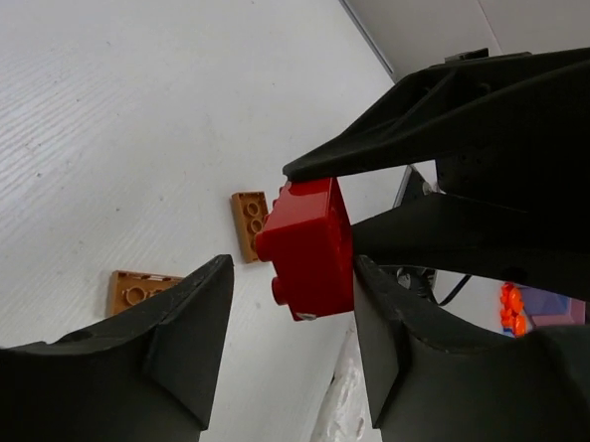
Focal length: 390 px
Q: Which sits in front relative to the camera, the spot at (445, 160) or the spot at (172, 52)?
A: The spot at (445, 160).
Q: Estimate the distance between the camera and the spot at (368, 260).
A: 13.2 centimetres.
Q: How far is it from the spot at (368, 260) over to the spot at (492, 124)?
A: 5.8 centimetres.
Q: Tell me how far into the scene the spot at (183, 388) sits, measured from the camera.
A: 9.0 centimetres.
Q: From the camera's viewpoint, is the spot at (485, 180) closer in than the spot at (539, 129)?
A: No.
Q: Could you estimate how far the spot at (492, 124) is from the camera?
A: 11.8 centimetres.
